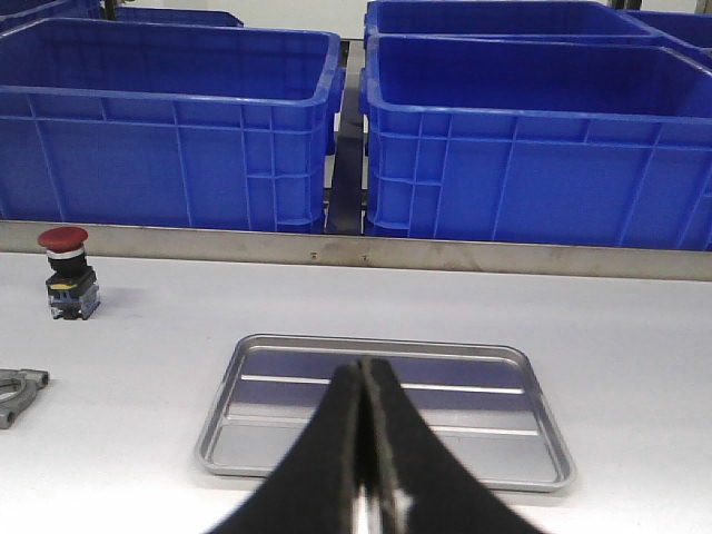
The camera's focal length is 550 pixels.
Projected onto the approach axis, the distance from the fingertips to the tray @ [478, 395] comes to 253 mm.
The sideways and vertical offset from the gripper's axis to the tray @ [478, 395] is 90 mm to the right and 173 mm down.
